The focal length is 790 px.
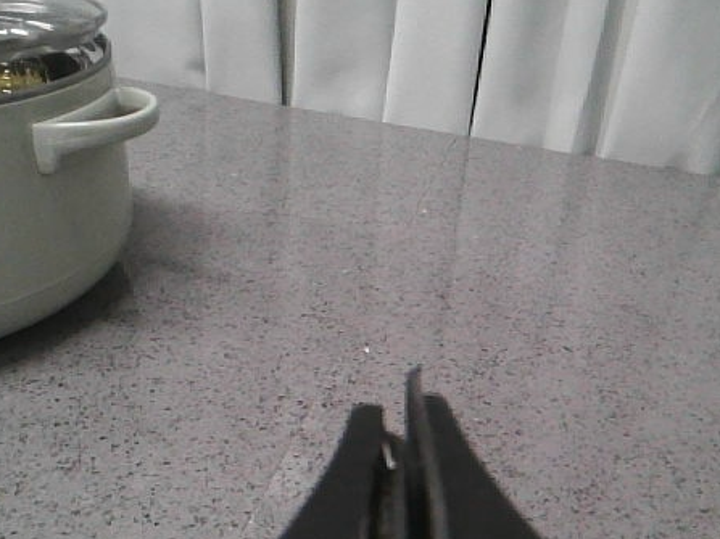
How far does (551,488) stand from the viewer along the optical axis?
0.359 m

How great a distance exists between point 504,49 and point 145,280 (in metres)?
0.425

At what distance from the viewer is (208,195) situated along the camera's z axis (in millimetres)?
617

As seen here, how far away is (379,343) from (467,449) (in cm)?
35.4

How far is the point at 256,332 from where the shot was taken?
0.452m

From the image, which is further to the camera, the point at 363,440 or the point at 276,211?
the point at 276,211

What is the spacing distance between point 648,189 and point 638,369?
0.302 m

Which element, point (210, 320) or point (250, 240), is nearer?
point (210, 320)

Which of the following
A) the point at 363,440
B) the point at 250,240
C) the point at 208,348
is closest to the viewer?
the point at 363,440

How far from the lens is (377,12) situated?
0.777 m

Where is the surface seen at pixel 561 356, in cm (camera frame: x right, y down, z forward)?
(11.6, 5.0, 45.4)

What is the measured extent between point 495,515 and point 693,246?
0.575m

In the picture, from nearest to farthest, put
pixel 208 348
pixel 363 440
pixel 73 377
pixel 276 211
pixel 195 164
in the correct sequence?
pixel 363 440
pixel 73 377
pixel 208 348
pixel 276 211
pixel 195 164

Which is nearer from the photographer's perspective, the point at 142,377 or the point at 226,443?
the point at 226,443

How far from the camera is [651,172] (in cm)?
74.1

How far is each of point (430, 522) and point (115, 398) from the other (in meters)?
0.336

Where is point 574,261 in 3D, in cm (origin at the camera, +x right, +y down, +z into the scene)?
(15.4, -0.6, 56.4)

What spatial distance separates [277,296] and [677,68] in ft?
1.482

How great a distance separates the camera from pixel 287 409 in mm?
394

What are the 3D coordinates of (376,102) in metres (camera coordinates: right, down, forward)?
(0.017, -0.173, 0.815)

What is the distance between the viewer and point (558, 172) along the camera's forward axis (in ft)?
2.366

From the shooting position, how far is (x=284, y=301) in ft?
1.590

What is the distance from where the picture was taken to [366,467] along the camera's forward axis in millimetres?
93
